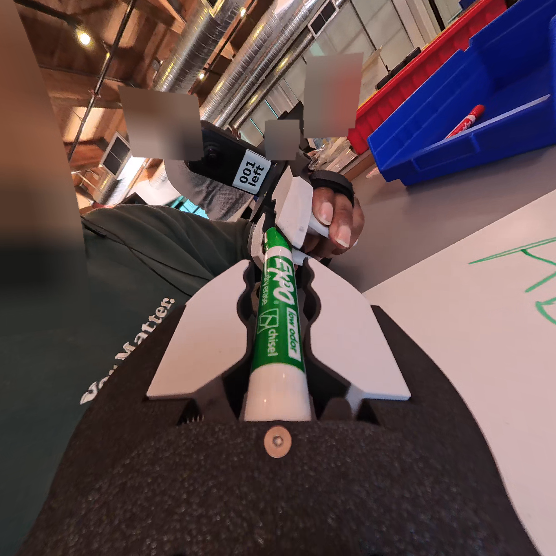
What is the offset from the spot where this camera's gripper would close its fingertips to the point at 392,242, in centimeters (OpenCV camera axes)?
(14.6, -3.7, 15.2)

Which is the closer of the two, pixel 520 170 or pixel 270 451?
pixel 270 451

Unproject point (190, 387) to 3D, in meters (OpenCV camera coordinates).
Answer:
(-0.024, 0.030, 0.064)

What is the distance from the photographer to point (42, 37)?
2.41 metres

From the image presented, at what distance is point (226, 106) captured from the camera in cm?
489.2

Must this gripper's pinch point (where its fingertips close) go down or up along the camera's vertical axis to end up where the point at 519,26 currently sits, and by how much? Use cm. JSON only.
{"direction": "up", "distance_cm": 37.6}

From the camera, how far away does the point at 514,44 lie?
1.219 feet

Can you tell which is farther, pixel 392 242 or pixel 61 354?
pixel 392 242

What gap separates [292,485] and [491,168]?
1.219 ft

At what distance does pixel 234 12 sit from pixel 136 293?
401.1 centimetres

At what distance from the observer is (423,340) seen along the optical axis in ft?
0.56

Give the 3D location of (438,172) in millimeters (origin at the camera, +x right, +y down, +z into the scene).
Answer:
(222, -146, 322)

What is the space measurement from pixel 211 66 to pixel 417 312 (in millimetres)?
5668

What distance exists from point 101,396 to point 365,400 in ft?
0.23

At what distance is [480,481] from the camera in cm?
4.7

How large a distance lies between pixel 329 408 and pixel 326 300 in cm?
4.5

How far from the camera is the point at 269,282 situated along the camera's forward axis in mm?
101

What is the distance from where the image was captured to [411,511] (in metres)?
0.04

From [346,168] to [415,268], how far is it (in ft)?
2.06

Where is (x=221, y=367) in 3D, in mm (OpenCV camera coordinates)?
(-17, 27, 69)

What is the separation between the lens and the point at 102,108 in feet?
10.27

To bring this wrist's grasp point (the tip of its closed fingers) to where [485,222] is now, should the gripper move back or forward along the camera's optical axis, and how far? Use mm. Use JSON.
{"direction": "forward", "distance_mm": 69}

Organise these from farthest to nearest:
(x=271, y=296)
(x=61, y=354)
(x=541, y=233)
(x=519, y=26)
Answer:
(x=519, y=26) > (x=61, y=354) > (x=541, y=233) > (x=271, y=296)

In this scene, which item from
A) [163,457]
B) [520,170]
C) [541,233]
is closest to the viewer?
[163,457]

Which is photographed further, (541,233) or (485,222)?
(485,222)

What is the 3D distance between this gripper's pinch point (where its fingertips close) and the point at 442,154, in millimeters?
295

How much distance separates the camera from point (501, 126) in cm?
23.2
